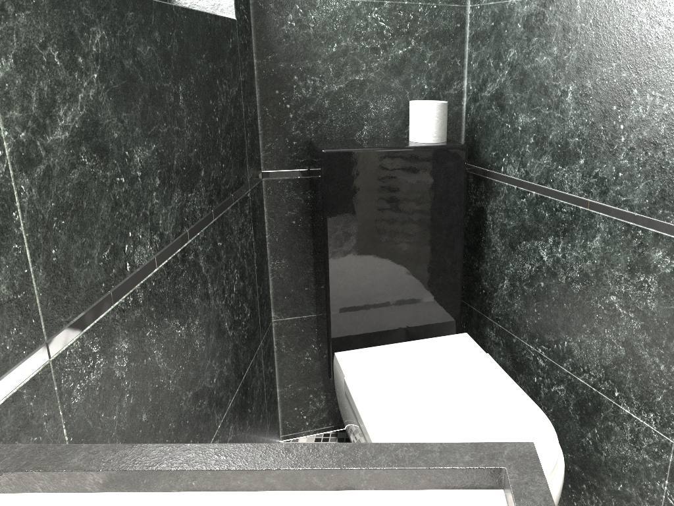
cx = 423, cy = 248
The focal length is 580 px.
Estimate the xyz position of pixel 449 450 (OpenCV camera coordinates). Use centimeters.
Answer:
(3, 21, 61)

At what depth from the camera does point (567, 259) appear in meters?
1.74

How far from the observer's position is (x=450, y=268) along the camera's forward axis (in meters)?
2.02

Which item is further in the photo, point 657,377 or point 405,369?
point 405,369

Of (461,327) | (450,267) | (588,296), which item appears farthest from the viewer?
(461,327)

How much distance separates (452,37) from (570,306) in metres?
1.02

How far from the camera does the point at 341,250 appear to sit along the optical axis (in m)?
1.86

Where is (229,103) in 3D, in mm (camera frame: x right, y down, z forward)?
(-528, -397, 1569)

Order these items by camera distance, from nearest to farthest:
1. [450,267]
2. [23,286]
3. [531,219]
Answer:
[23,286] < [531,219] < [450,267]

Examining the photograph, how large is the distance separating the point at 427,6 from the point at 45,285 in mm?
1572

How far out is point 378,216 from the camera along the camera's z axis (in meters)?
1.87

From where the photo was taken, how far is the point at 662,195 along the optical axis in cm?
140

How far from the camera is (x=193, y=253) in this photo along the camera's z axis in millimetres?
1304

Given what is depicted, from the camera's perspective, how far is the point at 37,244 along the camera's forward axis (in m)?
0.75

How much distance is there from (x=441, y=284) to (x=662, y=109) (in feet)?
3.11

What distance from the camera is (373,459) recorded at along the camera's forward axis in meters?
0.59

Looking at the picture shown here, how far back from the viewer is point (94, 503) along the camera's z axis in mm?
571

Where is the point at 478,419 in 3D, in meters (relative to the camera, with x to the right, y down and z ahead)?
(0.15, 0.45, 1.53)

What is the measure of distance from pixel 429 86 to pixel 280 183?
2.06 feet

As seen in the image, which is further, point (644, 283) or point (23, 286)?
point (644, 283)

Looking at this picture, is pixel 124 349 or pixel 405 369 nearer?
pixel 124 349

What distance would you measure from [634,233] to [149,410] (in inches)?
47.0

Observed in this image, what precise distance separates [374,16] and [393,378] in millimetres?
1179
